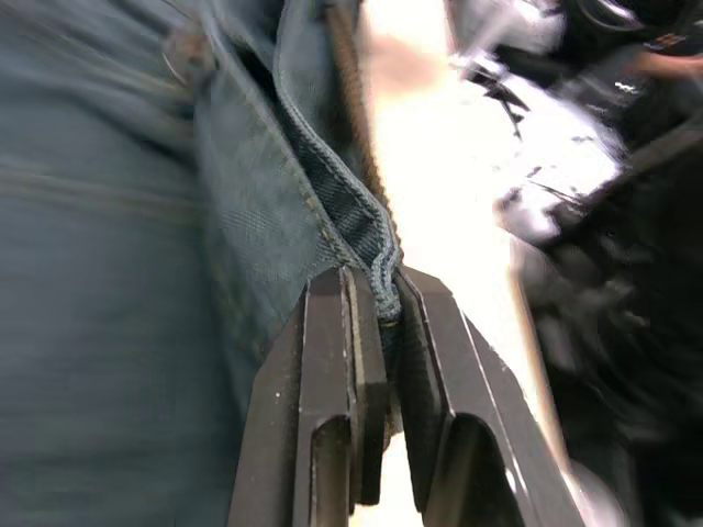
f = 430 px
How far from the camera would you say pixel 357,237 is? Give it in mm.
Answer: 98 millimeters
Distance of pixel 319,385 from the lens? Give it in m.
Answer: 0.060 meters
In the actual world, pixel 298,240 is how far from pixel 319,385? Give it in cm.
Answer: 5.5 centimeters
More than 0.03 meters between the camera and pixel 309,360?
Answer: Yes
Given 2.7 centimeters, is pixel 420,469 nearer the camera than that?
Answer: No
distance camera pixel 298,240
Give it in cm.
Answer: 11.0 centimeters
